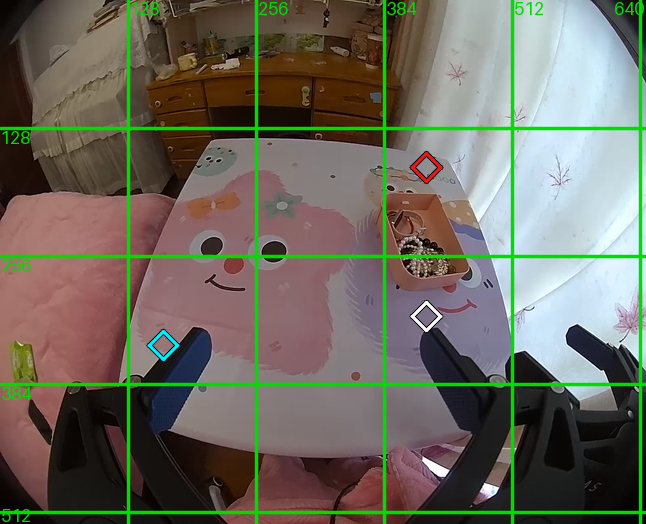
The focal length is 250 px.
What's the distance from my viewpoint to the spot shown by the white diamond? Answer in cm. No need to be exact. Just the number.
37
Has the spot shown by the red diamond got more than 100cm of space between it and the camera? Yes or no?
No
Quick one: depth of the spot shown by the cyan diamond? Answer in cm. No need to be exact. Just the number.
31
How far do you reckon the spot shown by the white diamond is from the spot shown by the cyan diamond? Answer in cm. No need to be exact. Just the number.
42
